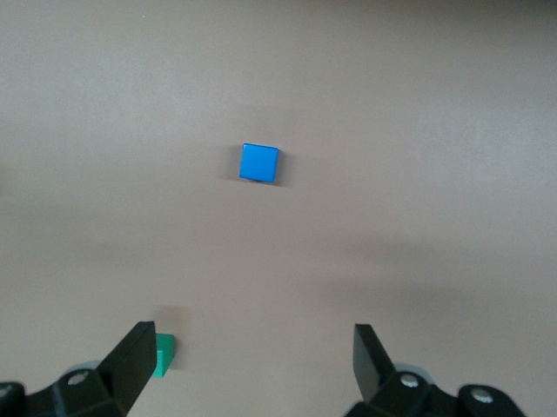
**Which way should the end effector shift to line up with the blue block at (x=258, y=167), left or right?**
left

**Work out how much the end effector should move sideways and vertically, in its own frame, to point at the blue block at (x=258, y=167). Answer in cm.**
left by 1.8, then up by 8.3

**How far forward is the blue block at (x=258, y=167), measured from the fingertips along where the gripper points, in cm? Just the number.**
32.8

